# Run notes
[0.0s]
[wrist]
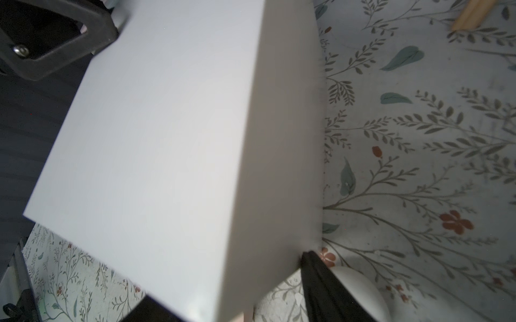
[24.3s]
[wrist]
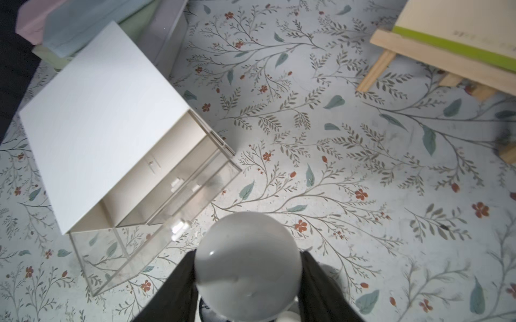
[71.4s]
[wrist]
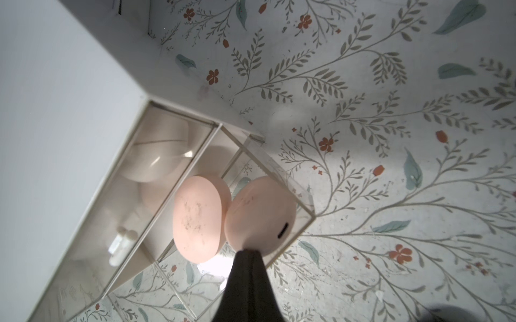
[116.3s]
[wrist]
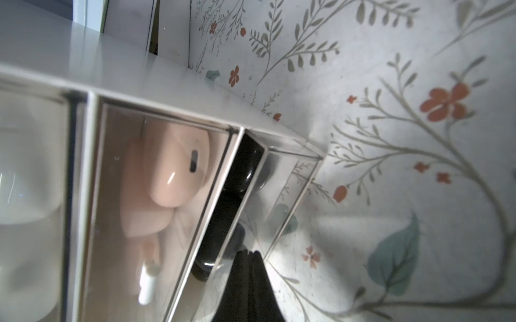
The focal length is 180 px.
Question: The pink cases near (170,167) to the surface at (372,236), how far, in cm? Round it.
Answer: ~9 cm

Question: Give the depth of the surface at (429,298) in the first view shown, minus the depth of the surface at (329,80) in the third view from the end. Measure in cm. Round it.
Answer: -18 cm

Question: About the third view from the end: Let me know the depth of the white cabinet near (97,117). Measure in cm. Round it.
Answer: ~18 cm

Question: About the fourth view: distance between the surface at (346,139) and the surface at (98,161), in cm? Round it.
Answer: ~10 cm

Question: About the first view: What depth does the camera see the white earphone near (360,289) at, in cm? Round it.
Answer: ~13 cm

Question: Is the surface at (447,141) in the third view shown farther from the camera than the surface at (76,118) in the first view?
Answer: yes

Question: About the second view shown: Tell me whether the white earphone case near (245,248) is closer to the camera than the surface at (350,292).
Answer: yes

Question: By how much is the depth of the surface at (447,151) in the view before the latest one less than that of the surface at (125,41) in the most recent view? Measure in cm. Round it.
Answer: 4 cm

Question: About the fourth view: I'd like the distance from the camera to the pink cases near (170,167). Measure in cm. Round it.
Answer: ~7 cm

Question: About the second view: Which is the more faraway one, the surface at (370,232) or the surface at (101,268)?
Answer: the surface at (101,268)

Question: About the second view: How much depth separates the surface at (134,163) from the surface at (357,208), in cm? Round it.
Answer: ~8 cm

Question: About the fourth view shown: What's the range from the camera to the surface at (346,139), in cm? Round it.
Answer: ~9 cm

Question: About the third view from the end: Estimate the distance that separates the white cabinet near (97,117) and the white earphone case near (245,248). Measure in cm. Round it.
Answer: ~20 cm

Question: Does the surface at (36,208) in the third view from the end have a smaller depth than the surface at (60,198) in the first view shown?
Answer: no

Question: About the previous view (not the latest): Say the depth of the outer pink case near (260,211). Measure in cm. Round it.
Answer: ~10 cm

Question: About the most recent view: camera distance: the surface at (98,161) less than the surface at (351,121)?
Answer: yes

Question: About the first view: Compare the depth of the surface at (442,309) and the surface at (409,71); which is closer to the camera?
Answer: the surface at (442,309)

